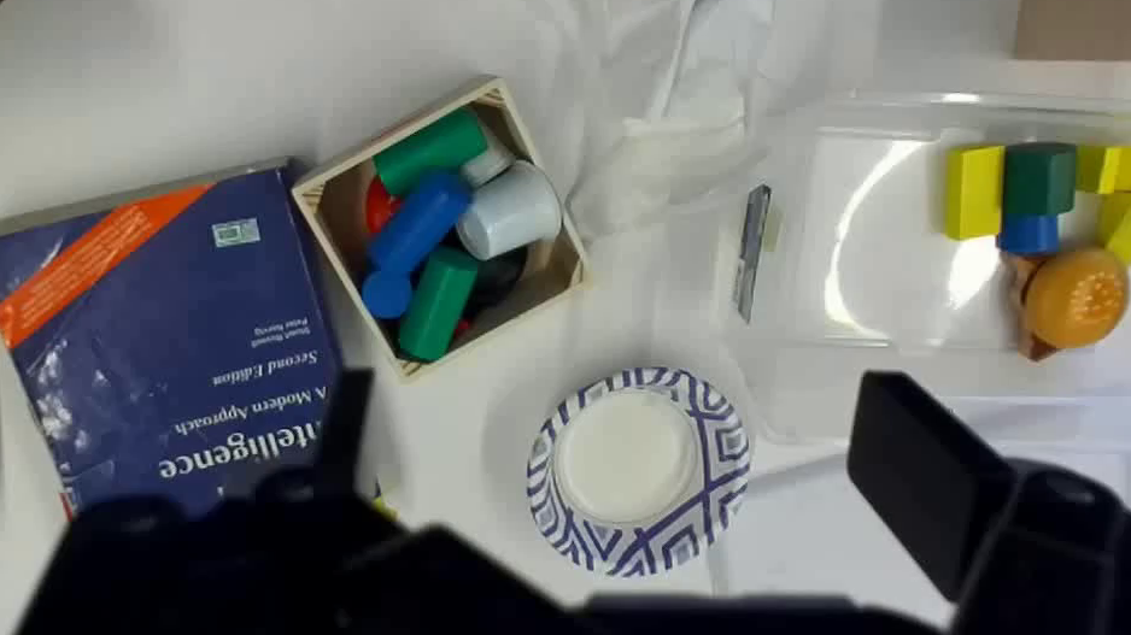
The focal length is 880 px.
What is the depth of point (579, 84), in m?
0.547
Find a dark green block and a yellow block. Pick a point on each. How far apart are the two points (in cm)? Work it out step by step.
Dark green block: at (1036, 163), depth ≈ 55.7 cm
Yellow block: at (972, 189), depth ≈ 57.4 cm
Difference across the image ≈ 3.3 cm
Depth difference = 57.4 - 55.7 = 1.7 cm
Straight-line distance = √(difference across the image² + depth difference²) = √(3.3² + 1.7²) = 3.7 cm
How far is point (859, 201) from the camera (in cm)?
58.8
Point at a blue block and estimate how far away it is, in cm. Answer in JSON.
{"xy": [1031, 231], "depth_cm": 58.0}
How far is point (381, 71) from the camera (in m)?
0.535
